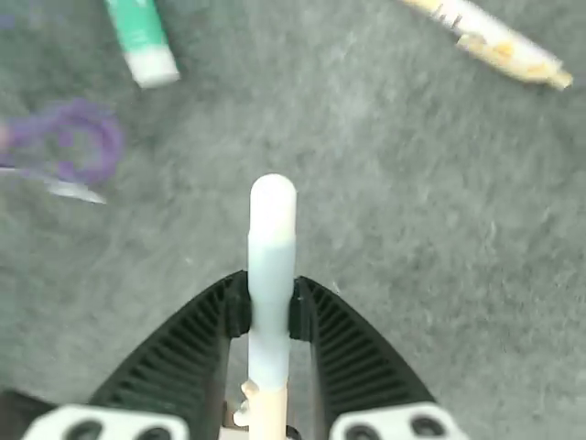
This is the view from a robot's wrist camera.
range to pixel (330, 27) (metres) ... 0.195
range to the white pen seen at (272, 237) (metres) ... 0.115
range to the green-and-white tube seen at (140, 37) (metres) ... 0.182
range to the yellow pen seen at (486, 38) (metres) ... 0.193
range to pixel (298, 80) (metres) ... 0.204
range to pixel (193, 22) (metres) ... 0.195
